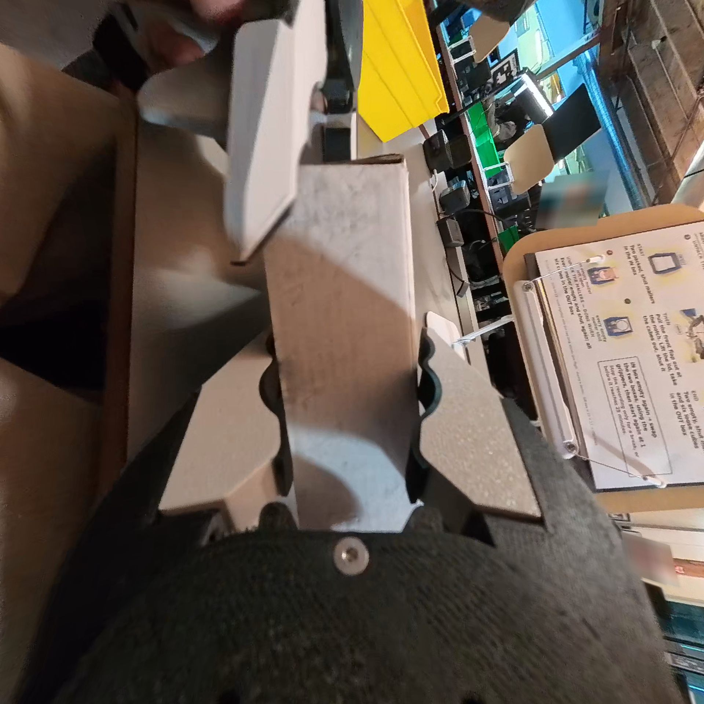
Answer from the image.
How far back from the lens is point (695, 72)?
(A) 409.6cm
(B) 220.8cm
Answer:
A
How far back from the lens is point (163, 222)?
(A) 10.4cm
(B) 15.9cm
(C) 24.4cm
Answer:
B
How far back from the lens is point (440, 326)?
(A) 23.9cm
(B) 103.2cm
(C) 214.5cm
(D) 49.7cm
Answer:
D
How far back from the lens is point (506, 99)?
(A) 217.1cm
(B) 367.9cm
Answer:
A
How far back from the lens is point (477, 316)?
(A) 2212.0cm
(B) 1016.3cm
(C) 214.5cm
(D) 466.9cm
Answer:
C
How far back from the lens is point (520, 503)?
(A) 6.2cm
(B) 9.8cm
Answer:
A
